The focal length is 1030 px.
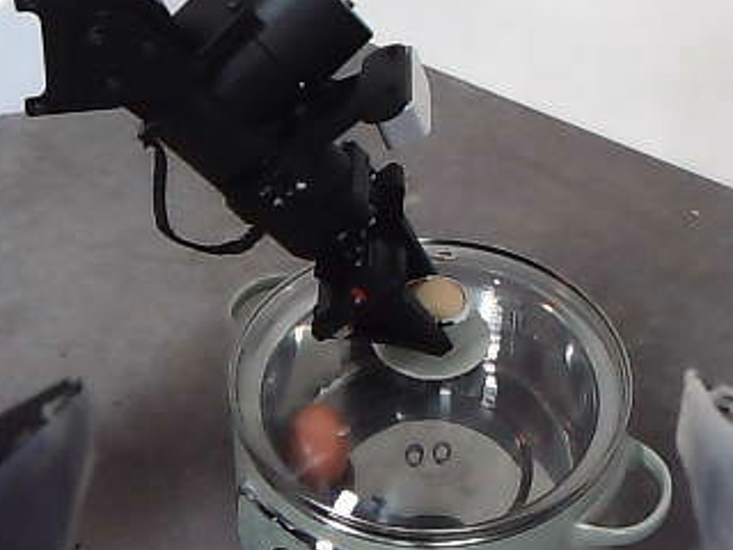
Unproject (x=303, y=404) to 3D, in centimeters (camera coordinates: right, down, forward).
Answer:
(-4.1, 8.4, 68.1)

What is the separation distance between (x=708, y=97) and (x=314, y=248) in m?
0.53

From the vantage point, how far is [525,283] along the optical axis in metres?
0.67

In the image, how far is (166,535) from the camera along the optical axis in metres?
0.70

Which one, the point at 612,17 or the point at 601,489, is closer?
the point at 601,489

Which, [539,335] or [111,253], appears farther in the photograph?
[111,253]

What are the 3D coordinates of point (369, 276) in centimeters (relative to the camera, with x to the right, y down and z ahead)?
(0.2, 0.1, 54.4)

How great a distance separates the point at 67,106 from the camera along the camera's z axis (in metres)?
0.46

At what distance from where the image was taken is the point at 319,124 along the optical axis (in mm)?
499

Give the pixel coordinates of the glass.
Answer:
(456, 427)

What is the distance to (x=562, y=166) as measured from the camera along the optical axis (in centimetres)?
98.7

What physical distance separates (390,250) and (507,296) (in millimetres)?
145

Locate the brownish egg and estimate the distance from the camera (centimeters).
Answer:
(321, 448), 66.3 centimeters

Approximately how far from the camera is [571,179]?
971 millimetres

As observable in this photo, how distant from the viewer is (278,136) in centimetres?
49.9

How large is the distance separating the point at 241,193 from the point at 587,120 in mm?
600

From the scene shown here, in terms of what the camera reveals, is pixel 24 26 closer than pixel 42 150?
Yes

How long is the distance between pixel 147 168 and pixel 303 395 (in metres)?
0.40

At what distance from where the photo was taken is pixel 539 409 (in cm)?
68.4
